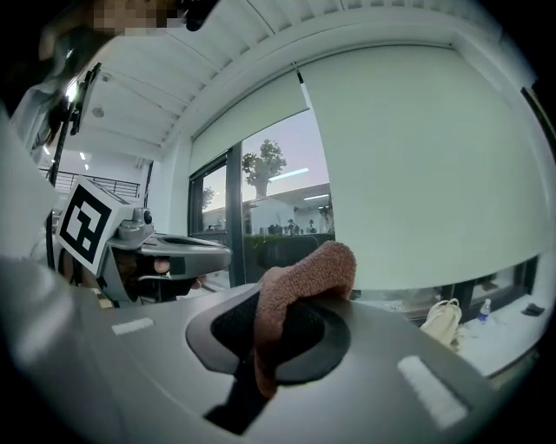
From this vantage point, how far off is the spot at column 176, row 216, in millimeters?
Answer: 1517 mm.
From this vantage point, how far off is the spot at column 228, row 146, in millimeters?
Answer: 1159 mm.
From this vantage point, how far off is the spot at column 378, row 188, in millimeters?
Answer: 549 mm.
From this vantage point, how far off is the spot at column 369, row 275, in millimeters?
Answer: 549 mm.
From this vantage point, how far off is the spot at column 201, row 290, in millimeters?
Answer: 1353 mm.
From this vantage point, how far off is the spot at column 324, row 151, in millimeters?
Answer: 711 mm.
